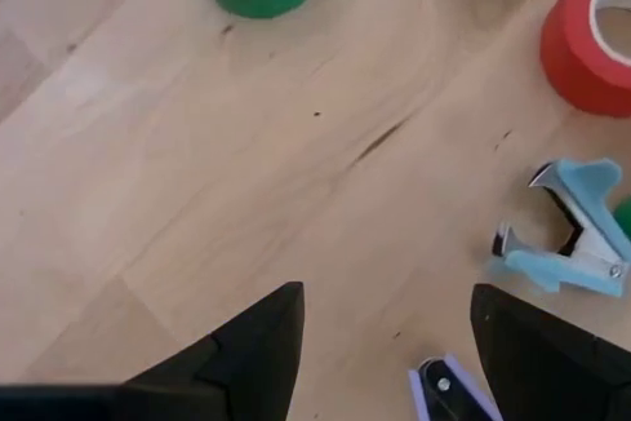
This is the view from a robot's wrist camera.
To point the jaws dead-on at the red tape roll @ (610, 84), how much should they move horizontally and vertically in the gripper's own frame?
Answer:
The in-plane displacement from the gripper axis to the red tape roll @ (610, 84) amounts to 84 millimetres to the right and 53 millimetres up.
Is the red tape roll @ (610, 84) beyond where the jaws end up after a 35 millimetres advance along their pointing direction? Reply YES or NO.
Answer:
YES
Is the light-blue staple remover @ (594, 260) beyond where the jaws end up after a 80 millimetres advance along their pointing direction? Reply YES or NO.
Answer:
NO
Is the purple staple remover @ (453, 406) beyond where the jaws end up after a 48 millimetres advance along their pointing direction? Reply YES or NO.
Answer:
NO
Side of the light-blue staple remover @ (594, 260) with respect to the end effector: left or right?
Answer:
With respect to the fingers, the light-blue staple remover @ (594, 260) is located on the right.
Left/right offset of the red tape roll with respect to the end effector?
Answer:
With respect to the gripper tips, the lateral displacement of the red tape roll is 84 millimetres to the right.
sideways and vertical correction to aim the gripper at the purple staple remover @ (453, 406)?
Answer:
The lateral and vertical move bringing the gripper in line with the purple staple remover @ (453, 406) is 29 millimetres to the right and 66 millimetres down.
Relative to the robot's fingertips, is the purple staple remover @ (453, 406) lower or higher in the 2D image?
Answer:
The purple staple remover @ (453, 406) is lower in the 2D image.
